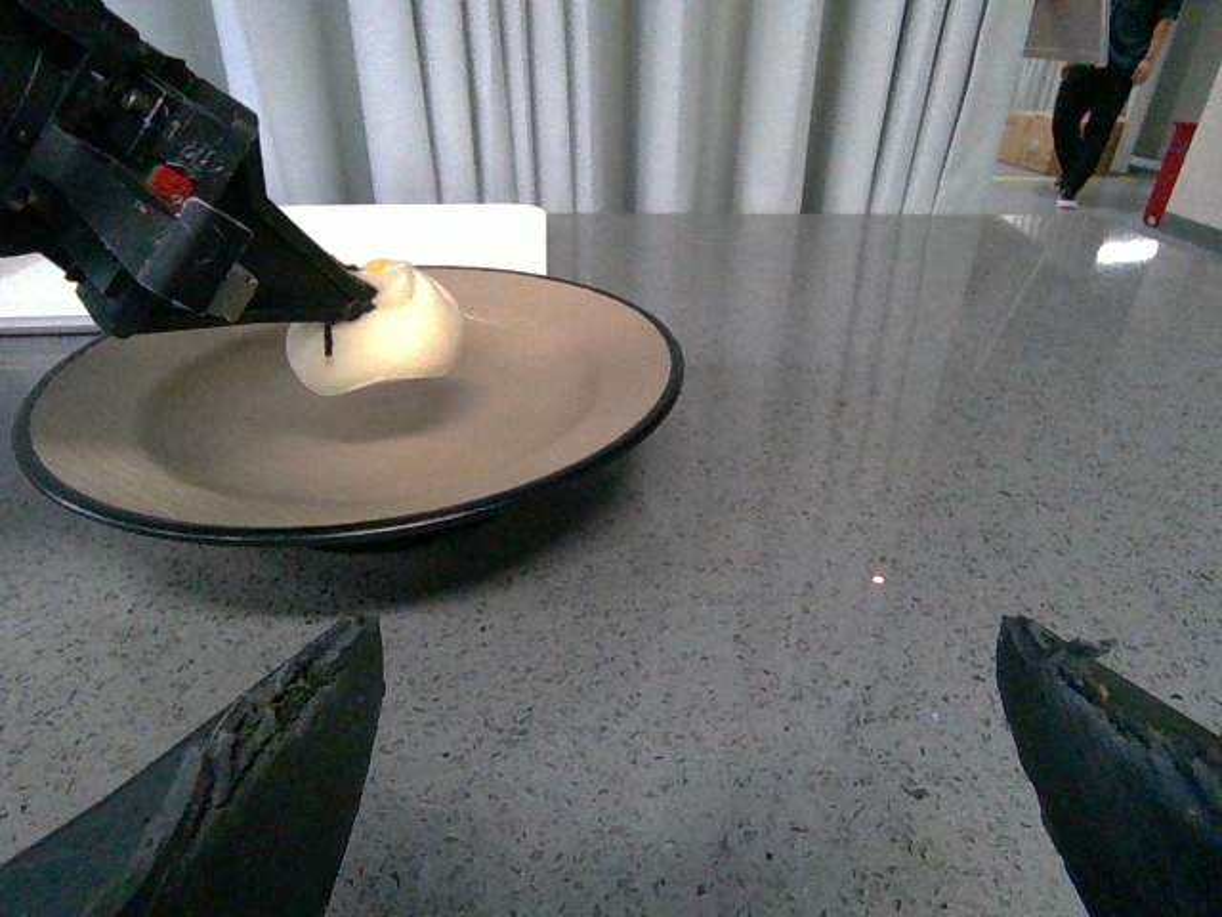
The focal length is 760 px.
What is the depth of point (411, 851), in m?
0.165
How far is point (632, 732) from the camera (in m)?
0.193
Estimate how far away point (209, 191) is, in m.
0.192
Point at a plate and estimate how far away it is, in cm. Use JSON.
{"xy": [184, 434], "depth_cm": 26.5}
